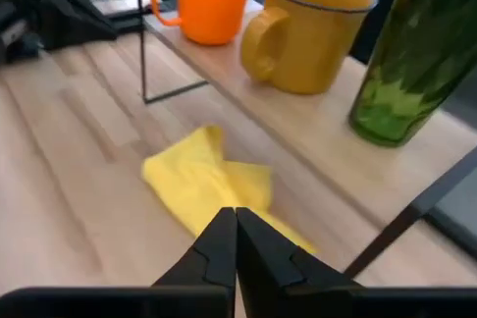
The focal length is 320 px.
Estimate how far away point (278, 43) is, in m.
0.315
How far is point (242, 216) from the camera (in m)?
0.098
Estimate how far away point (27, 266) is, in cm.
34.2
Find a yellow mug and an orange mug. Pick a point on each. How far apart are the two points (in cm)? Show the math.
Yellow mug: pixel (299, 35), depth ≈ 29.8 cm
Orange mug: pixel (212, 5), depth ≈ 36.0 cm
Gap across the image ≈ 10.1 cm
Depth gap = 36.0 − 29.8 = 6.2 cm
Distance = √(gap across the image² + depth gap²) = √(10.1² + 6.2²) = 11.9 cm
